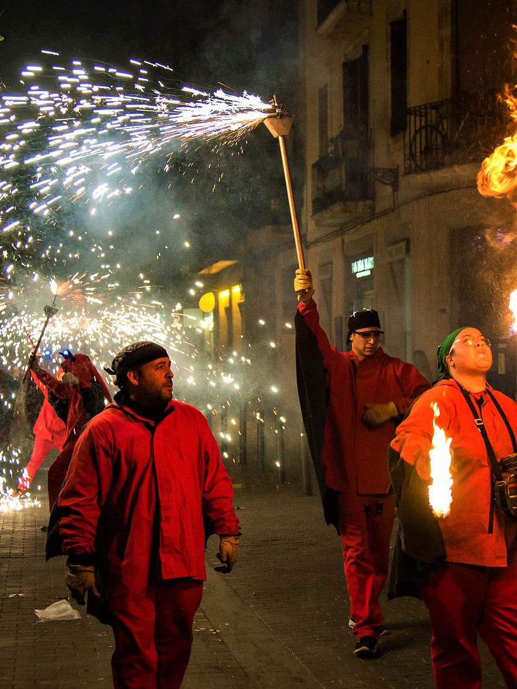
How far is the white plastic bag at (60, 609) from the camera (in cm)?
647.7
